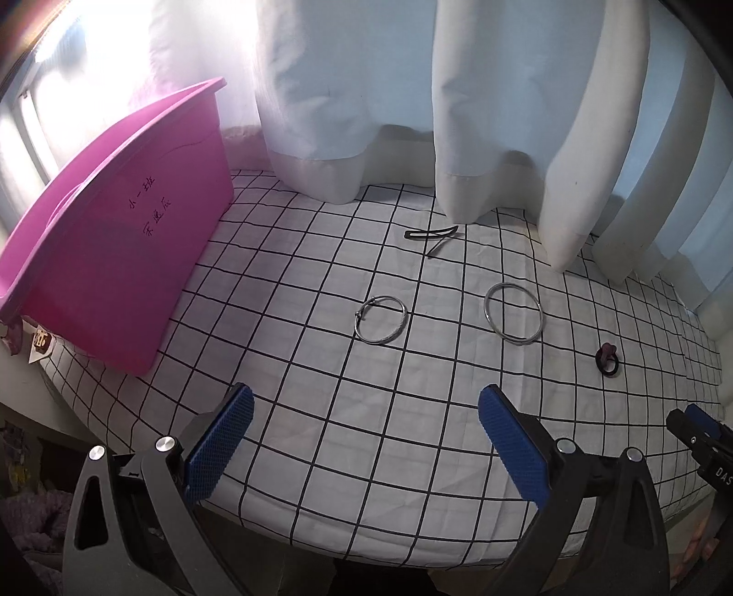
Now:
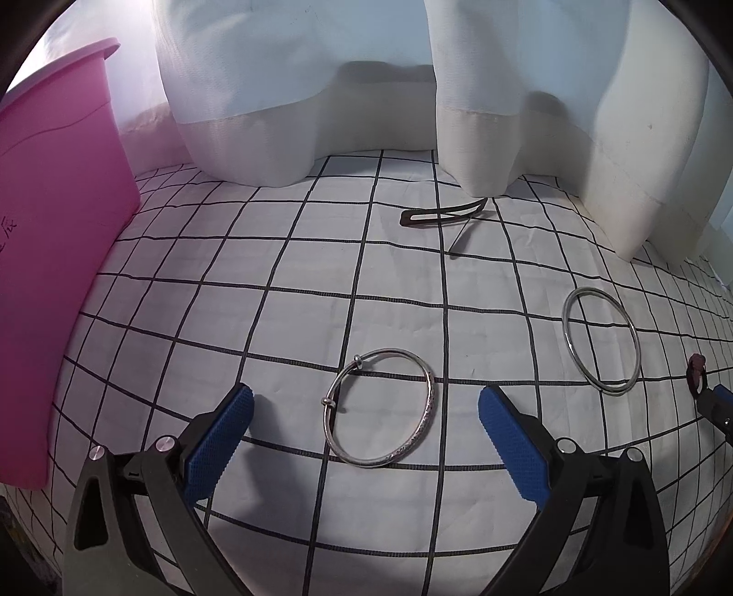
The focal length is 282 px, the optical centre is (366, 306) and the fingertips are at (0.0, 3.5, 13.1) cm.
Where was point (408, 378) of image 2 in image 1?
[395, 310]
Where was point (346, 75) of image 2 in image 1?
[383, 134]
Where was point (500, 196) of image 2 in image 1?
[471, 223]
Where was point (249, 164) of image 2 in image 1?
[321, 189]
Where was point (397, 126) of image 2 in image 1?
[413, 171]
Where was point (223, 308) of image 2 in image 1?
[306, 271]
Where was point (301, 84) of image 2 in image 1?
[355, 145]
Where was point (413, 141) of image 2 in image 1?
[422, 182]
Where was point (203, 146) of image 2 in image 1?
[289, 170]
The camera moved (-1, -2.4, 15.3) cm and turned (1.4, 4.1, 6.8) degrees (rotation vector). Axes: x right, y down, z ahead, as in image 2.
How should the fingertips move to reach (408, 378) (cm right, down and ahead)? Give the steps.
Match in image 1: (395, 310)
Lens distortion: small
Without the rotation = (395, 310) rotated by (-1.4, -4.1, -6.8) degrees = (375, 315)
Disparity in y = 315 - 378 = -63 px
Pixels from centre = 315 - 306 = 9 px
Depth = (focal length × move down - pixels from centre × move ahead) / disparity = (282 × (-2.4) - 9 × 15.3) / (-63) = (-676.8 - 137.7) / (-63) = -814.5 / (-63) = 12.9 cm
Right of the camera = (x - centre x) × depth / focal length = (408 - 366) × 12.9 / 282 = 1.9 cm
Down from the camera = (y - centre y) × depth / focal length = (378 - 306) × 12.9 / 282 = 3.3 cm
Offset = (right, down, depth) - fingertips = (1.9, 3.3, 12.9) - (0.0, 3.5, 13.1) = (1.9, -0.2, -0.2) cm
If I closed now, would that point be between the fingertips? yes
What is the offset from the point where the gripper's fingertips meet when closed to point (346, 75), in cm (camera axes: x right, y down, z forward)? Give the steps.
Match in image 1: (383, 134)
Lens distortion: too large to triangulate
Estimated depth ≈ 18.2 cm
Right of the camera ≈ -1.8 cm
Down from the camera ≈ -19.9 cm
Offset = (right, down, depth) - fingertips = (-1.8, -19.9, 18.2) - (0.0, 3.5, 13.1) = (-1.8, -23.4, 5.1) cm
If I closed now, would that point be between the fingertips? no
